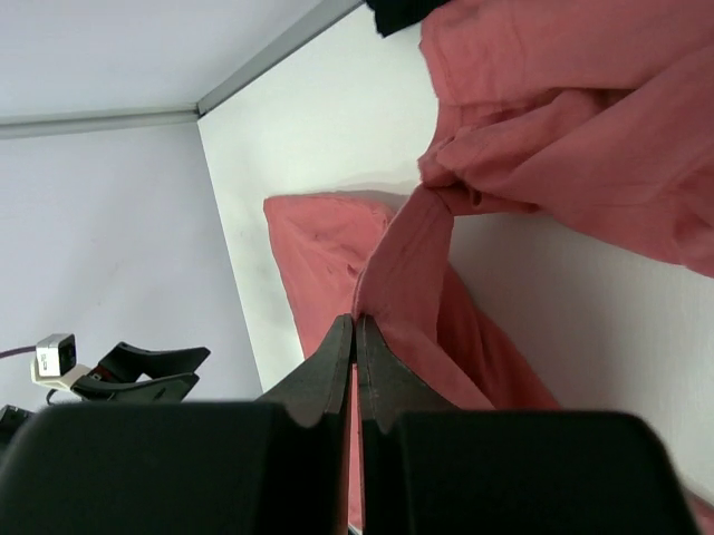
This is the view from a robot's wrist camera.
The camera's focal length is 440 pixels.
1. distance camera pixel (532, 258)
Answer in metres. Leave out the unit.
0.288
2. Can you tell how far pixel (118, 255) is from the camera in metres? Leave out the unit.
0.795
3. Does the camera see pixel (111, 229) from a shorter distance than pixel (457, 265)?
No.
